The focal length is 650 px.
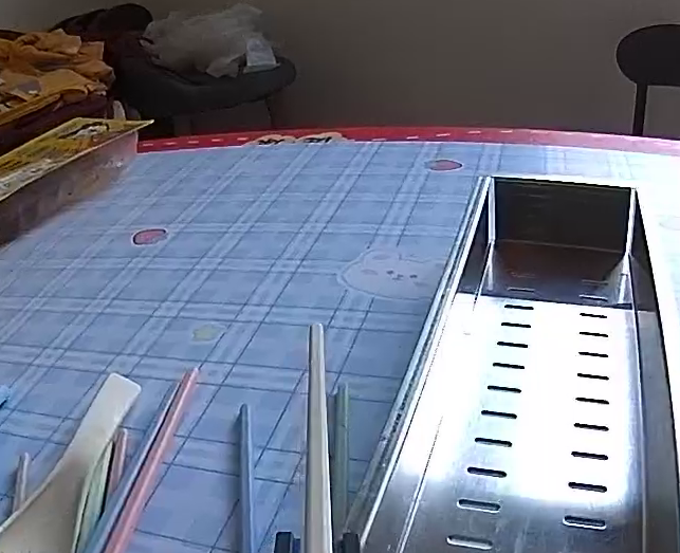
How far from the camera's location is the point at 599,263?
13.58 inches

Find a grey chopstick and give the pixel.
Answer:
[317,442]

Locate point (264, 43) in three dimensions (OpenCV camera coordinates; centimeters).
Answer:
(-12.8, -41.8, 110.8)

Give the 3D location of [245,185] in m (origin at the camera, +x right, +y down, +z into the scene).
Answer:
(-0.073, -0.072, 0.506)

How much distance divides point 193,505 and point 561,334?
18.2 cm

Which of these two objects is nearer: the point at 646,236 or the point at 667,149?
the point at 646,236

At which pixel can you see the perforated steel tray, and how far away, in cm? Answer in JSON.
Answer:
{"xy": [676, 527], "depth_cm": 15.1}

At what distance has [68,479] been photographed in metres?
0.220

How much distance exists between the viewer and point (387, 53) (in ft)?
4.098

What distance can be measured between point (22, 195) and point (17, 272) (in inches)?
3.11

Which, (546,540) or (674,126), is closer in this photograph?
(546,540)

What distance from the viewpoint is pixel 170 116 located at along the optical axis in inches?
43.78

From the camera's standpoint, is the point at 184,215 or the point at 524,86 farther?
the point at 524,86

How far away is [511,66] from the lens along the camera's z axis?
119.6 cm

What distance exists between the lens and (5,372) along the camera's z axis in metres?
0.318

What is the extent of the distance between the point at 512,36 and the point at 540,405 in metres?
1.083

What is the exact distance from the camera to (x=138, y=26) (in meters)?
1.211

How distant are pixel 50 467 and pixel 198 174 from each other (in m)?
0.340

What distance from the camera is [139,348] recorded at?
32.3 cm
